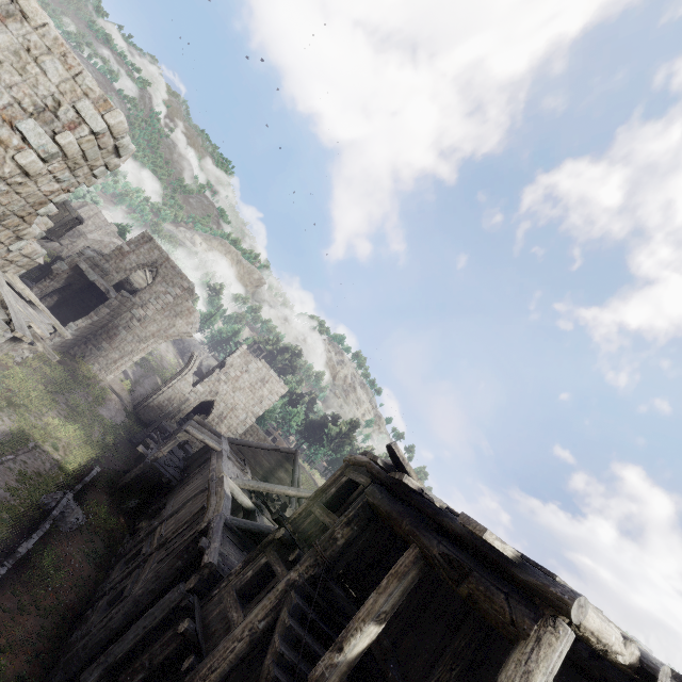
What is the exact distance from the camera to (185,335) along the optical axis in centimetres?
3050

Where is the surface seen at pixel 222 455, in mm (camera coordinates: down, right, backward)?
(6451, -6691, -19203)

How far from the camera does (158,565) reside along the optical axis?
11398 mm

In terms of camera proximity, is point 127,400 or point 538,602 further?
point 127,400

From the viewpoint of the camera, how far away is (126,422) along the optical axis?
26141 millimetres

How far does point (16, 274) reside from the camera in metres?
11.5

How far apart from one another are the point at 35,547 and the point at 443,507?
580 inches

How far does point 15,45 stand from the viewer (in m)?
7.10

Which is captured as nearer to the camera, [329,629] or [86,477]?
[329,629]

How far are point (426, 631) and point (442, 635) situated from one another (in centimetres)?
38

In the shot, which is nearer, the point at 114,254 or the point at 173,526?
the point at 173,526

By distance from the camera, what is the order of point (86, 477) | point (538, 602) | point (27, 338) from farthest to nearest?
point (86, 477)
point (27, 338)
point (538, 602)

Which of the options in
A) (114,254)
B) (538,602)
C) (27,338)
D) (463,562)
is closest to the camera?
(538,602)

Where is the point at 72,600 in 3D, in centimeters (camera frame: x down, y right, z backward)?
(922, -952, -1212)

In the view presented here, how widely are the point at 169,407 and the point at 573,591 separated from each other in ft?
103

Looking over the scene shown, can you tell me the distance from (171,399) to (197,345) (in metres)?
49.4

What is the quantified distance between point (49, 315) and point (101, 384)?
18.8 metres

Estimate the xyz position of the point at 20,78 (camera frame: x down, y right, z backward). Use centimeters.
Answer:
(-550, -671, -714)

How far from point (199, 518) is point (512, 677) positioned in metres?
11.9

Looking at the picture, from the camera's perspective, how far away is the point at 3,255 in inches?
391

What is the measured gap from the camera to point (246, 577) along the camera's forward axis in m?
8.55

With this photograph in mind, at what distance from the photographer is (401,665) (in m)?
6.76

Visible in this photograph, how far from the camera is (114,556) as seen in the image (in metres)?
15.3
